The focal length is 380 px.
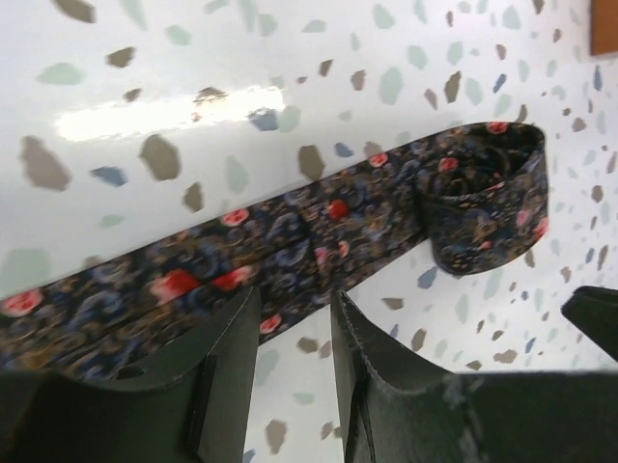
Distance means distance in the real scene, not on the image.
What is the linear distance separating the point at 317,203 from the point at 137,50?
9.9cm

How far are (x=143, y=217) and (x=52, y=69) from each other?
0.199 feet

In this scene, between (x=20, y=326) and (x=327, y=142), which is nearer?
(x=20, y=326)

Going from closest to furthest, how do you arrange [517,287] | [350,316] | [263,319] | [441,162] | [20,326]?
[350,316], [20,326], [263,319], [441,162], [517,287]

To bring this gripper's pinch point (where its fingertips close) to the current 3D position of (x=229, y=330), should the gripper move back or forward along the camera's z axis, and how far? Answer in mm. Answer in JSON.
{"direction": "back", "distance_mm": 50}

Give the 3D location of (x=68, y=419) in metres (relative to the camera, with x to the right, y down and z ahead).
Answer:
(-0.024, 0.018, 0.036)

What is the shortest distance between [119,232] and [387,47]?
164 millimetres

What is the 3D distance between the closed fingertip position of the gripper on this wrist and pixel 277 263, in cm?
2.9

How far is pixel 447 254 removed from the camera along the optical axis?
0.657 feet

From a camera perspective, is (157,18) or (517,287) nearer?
(157,18)

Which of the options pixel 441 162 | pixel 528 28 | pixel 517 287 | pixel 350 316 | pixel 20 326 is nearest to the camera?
pixel 350 316

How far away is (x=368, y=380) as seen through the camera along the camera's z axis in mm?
67

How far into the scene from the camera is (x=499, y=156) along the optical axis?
0.210 metres

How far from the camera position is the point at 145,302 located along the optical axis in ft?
0.509

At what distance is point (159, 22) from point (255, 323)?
0.404 ft

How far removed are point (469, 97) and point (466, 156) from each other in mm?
45

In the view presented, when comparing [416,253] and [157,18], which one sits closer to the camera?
[157,18]

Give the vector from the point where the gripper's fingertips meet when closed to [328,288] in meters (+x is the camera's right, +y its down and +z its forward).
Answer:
(0.015, 0.004, 0.047)

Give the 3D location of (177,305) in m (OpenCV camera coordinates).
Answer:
(-0.058, 0.030, 0.159)

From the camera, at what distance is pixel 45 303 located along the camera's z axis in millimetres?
138

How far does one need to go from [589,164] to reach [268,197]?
0.302 meters

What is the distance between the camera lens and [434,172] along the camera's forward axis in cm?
22.0

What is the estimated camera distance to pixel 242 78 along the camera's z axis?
0.548ft

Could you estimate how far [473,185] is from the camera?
0.212 metres

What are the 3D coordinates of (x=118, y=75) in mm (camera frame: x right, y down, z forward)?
(-76, -61, 143)

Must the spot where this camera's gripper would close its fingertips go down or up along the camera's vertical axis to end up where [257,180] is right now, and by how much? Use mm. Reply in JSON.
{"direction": "up", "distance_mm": 50}

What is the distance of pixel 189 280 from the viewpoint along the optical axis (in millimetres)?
163
